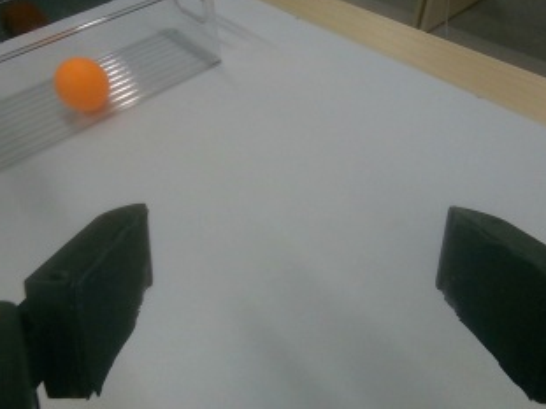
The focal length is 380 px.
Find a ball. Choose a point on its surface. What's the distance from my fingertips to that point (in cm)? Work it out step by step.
Where the fingertips would meet: pixel (289, 220), depth ≈ 11.2 cm
Ball: pixel (81, 85), depth ≈ 28.2 cm
Ahead = object depth - fingertip depth = 28.2 - 11.2 = 17.0 cm
Right of the fingertips ≈ -14.1 cm
Down from the fingertips ≈ -9.0 cm
Total distance = √(ahead² + right² + down²) = √(17.0² + (-14.1)² + (-9.0)²) = 23.8 cm
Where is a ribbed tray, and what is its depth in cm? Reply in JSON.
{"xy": [20, 120], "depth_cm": 31.0}
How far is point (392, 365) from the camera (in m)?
0.178
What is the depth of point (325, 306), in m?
0.198
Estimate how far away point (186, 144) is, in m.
0.283
